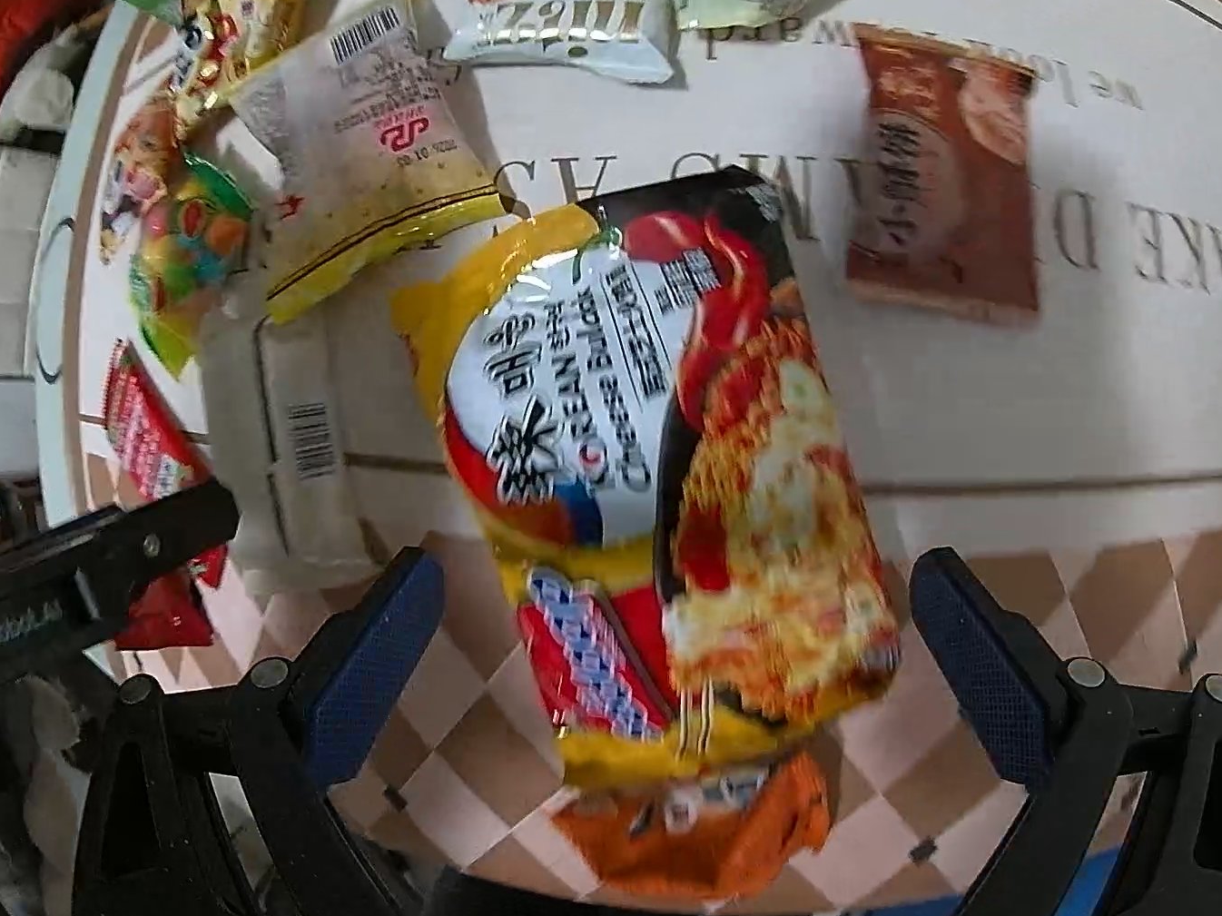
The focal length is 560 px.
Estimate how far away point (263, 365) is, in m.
0.147
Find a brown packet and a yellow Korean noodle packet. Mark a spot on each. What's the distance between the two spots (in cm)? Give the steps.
Brown packet: pixel (945, 194), depth ≈ 12.9 cm
Yellow Korean noodle packet: pixel (623, 391), depth ≈ 12.7 cm
Difference across the image ≈ 9.8 cm
Depth difference = 12.9 - 12.7 = 0.2 cm
Total distance = √(difference across the image² + depth difference²) = √(9.8² + 0.2²) = 9.8 cm
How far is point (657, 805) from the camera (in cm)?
14.0
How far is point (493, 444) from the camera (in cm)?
13.1
